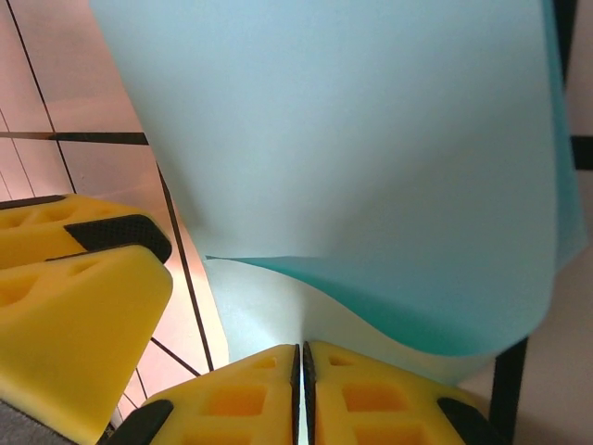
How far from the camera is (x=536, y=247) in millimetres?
49

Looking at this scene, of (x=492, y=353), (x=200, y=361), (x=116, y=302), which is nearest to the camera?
(x=492, y=353)

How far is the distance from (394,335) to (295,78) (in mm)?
53

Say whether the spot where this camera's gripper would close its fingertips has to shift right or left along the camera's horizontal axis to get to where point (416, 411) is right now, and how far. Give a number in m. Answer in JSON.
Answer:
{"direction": "right", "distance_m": 0.018}

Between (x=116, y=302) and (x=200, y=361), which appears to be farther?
(x=200, y=361)

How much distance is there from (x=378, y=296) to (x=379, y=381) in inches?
0.63

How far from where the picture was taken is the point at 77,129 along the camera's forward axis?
0.500 ft

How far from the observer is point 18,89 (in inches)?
7.46

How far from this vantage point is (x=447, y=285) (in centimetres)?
6.1

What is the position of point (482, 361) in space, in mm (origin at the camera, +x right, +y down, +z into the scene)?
(31, 23, 61)

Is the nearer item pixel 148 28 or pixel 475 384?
pixel 475 384

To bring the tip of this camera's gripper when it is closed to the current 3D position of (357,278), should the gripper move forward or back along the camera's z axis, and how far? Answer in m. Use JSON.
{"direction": "back", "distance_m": 0.019}

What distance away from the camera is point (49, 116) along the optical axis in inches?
6.78

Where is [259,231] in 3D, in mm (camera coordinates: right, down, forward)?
(-9, 1, 91)

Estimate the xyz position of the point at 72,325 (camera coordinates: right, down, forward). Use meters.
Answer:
(-0.044, 0.020, 0.072)

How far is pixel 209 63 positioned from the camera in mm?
80

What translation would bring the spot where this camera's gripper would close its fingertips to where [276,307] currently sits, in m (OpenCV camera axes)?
(-0.007, -0.013, 0.005)

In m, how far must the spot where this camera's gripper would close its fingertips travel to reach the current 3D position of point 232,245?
0.036

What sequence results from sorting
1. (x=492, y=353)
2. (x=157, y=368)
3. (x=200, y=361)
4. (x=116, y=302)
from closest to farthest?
(x=492, y=353)
(x=116, y=302)
(x=200, y=361)
(x=157, y=368)

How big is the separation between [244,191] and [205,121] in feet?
0.064

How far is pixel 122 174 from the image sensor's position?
0.136m

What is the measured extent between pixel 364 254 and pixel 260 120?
35 mm

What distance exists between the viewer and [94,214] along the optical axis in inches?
4.10

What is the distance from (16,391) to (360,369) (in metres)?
0.064

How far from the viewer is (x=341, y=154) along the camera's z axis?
0.066m

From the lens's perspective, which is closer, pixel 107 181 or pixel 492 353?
pixel 492 353

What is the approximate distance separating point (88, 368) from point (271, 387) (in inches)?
1.51
